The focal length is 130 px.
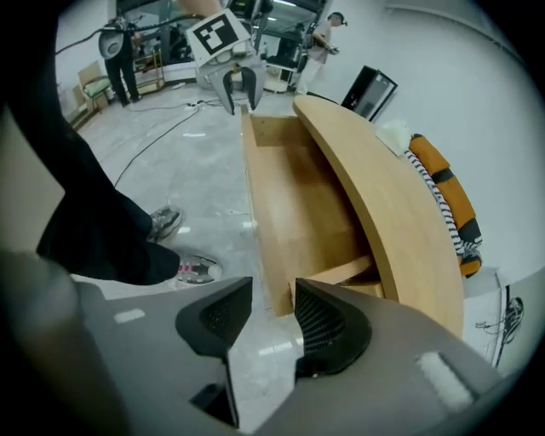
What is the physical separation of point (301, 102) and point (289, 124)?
6.0 centimetres

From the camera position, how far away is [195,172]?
0.615 meters

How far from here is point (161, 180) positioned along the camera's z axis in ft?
1.794

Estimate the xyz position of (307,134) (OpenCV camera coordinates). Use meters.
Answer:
(0.086, -0.207, 0.292)

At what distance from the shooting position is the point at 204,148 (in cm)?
70.6

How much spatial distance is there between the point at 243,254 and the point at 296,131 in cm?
45.8

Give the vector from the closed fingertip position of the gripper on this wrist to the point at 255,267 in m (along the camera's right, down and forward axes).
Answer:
(-0.069, 0.152, 0.376)

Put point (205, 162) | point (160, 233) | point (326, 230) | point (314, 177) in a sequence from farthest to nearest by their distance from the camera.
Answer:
point (205, 162) > point (160, 233) > point (314, 177) > point (326, 230)

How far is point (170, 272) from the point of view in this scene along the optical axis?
31.0 centimetres

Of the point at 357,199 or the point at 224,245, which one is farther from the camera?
the point at 224,245

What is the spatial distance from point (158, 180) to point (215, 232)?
461 millimetres

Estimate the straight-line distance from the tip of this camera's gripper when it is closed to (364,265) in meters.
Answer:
0.108

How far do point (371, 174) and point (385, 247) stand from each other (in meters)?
0.110

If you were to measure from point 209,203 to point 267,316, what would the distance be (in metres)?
0.537

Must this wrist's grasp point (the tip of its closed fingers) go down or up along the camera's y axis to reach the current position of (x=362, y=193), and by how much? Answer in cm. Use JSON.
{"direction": "up", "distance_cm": 7.8}

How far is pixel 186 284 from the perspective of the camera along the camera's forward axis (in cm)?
38.8

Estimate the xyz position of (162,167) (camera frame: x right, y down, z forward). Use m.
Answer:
(-0.654, -0.283, 0.583)

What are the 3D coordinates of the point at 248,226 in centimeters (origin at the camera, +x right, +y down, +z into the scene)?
(-11.4, 4.8, 55.1)

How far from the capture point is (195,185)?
0.582m

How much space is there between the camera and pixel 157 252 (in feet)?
0.958

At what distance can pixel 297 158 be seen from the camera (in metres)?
0.285

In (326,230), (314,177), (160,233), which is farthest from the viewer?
(160,233)

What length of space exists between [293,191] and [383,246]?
0.573ft

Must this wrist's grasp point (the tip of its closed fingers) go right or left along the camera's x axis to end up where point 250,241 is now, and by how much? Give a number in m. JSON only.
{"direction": "left", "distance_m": 0.092}

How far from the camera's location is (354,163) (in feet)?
0.505

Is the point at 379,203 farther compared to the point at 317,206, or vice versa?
the point at 317,206

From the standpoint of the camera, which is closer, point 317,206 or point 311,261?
point 311,261
